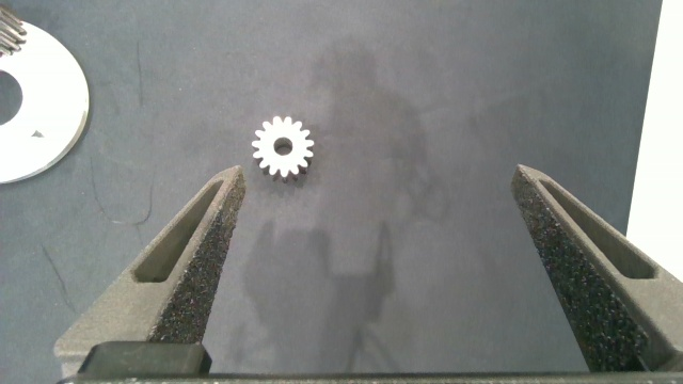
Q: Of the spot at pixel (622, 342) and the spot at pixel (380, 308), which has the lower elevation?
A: The spot at pixel (380, 308) is lower.
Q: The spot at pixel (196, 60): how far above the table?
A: It's 0.0 centimetres up.
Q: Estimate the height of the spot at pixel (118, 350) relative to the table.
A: Its height is 24.9 centimetres.
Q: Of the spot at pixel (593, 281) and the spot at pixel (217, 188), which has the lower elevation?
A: It's the spot at pixel (217, 188).
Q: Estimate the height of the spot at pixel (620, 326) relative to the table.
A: It's 25.3 centimetres up.
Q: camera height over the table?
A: It's 32.0 centimetres up.
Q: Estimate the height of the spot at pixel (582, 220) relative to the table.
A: Its height is 23.4 centimetres.
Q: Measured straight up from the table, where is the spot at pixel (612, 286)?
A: Its height is 25.1 centimetres.
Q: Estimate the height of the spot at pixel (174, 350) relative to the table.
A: It's 24.9 centimetres up.
